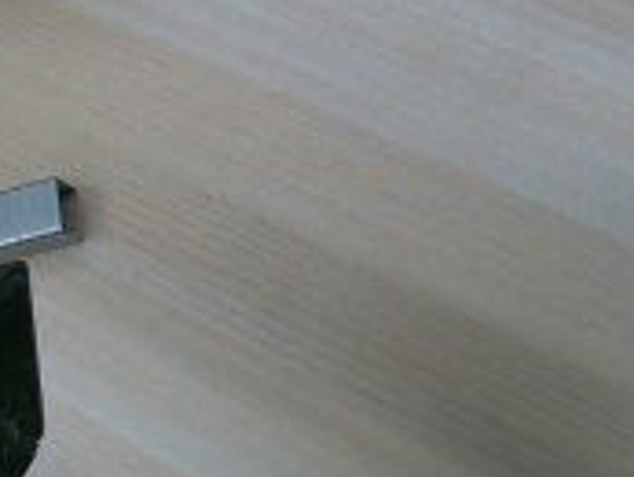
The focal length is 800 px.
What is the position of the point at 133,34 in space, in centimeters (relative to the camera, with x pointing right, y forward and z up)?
(-4.2, 18.4, 4.7)

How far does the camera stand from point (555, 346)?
0.152 meters

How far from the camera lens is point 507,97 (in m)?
0.164

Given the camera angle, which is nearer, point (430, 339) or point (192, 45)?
point (430, 339)

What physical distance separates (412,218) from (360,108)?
0.026 metres

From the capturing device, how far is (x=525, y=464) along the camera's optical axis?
0.486 ft

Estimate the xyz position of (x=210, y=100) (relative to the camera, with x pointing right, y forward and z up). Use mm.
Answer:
(-24, 176, 30)

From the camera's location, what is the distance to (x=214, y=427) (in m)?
0.161

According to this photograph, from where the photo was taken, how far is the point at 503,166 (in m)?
0.161

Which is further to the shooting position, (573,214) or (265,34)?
(265,34)

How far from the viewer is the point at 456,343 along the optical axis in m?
0.155

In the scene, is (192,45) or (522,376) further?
(192,45)

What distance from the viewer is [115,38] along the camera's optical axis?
18.5cm

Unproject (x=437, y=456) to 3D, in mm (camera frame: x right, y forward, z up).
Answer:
(23, 151, -42)

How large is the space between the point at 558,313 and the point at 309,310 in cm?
4.9

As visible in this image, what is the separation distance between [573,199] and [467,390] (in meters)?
0.043

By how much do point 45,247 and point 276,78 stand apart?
6.2 cm

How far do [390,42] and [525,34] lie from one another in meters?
0.028

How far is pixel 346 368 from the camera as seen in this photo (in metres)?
0.158

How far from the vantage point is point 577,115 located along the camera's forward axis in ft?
0.526

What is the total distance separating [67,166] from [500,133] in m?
0.095
